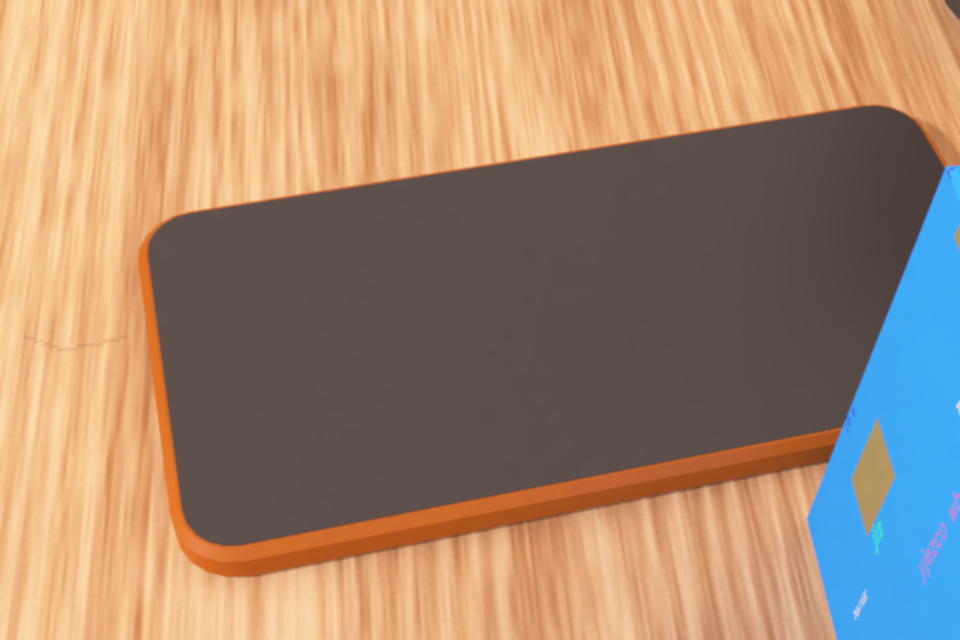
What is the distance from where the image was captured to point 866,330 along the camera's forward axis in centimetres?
25.8

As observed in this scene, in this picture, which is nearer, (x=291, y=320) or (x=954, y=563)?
(x=954, y=563)

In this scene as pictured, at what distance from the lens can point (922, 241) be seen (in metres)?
0.185

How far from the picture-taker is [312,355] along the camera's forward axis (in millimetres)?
252

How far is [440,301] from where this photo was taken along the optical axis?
0.260 metres

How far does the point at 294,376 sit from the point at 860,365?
0.098 meters

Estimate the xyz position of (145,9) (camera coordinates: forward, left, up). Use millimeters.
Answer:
(319, 73, 68)

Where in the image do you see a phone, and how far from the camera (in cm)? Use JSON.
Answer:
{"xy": [523, 333], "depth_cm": 25.6}

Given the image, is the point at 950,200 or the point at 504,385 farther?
the point at 504,385

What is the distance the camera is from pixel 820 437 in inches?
9.64

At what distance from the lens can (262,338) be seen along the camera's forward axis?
0.833 feet

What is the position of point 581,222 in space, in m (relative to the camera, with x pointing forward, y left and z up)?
(0.272, -0.019, 0.018)

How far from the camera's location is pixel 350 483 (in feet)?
0.776

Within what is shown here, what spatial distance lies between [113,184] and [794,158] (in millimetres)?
133

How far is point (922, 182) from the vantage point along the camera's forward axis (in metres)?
0.281

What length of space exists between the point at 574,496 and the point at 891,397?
0.194 feet

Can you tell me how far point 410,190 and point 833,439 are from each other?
3.57 inches
